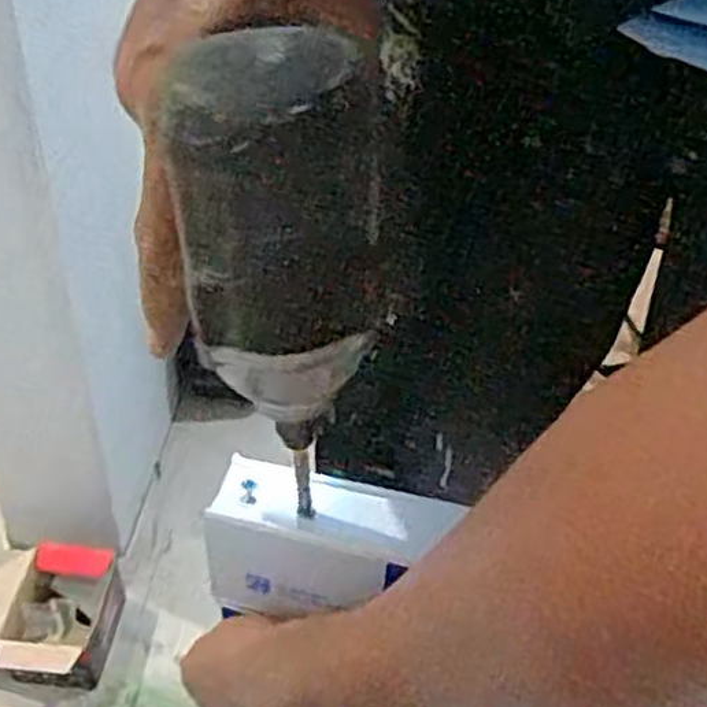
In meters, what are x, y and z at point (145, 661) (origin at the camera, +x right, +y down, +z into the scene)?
(-0.226, 0.334, 0.965)

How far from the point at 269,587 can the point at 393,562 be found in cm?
5.9

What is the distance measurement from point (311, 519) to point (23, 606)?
666 mm

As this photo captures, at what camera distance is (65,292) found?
83.5cm

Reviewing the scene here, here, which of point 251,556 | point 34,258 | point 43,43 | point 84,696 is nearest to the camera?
point 251,556

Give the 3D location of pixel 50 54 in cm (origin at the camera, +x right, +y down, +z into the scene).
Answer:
(-25.0, -24.6, 72.4)

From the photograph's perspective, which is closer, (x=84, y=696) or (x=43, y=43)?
(x=43, y=43)

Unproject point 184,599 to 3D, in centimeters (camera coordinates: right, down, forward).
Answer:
(-19.5, 28.3, 102.4)

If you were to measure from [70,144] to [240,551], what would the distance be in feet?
1.74

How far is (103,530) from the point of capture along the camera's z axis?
1015mm

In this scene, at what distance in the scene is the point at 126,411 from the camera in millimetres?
1011

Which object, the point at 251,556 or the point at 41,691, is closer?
the point at 251,556

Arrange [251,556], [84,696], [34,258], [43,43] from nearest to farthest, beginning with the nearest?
[251,556] → [43,43] → [34,258] → [84,696]

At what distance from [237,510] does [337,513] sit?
0.04m

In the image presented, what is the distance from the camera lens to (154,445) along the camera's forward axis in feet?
3.80

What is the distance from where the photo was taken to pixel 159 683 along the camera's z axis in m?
0.94

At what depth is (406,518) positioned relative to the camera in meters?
0.37

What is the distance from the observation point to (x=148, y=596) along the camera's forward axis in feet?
3.37

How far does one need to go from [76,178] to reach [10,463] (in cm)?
36.2

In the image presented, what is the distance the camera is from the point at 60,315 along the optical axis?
85.3 centimetres

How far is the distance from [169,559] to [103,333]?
30.6 cm

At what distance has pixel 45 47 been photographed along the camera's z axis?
717mm

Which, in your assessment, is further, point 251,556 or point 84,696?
point 84,696
